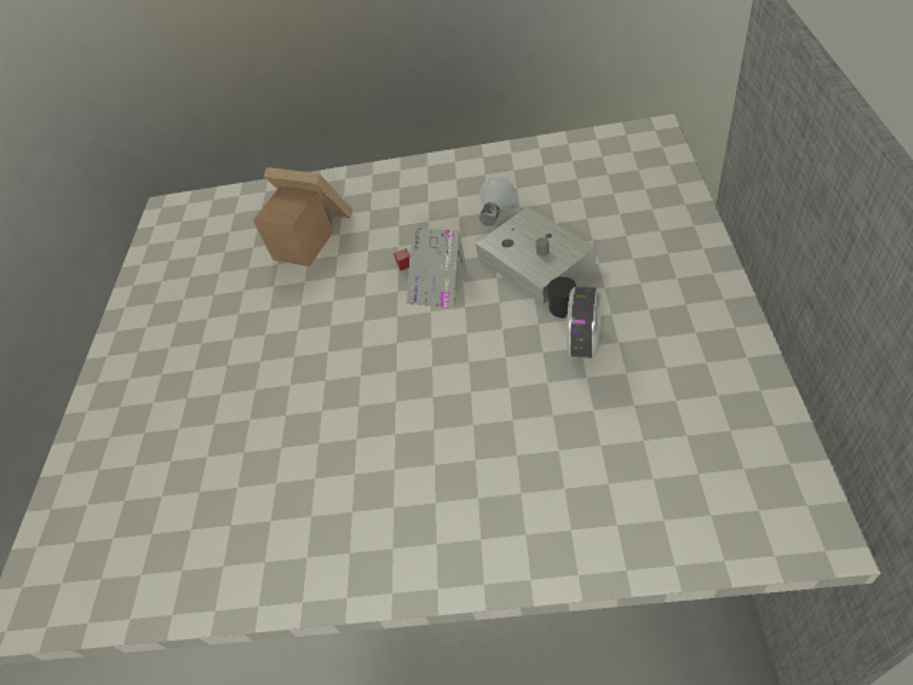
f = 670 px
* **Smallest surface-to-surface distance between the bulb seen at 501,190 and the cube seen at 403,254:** 4.5 inches
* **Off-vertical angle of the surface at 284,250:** 0 degrees
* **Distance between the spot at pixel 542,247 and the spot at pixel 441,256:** 5.4 inches
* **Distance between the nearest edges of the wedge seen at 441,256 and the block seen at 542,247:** 0.9 inches
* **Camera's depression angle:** 50 degrees
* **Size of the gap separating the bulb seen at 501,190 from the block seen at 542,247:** 0.7 inches
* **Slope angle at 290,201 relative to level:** 0 degrees
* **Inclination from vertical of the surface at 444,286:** 47 degrees
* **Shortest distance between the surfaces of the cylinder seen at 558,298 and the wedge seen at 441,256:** 5.1 inches
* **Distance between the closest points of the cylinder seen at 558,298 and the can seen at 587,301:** 0.3 inches
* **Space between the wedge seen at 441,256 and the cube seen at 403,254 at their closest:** 0.4 inches
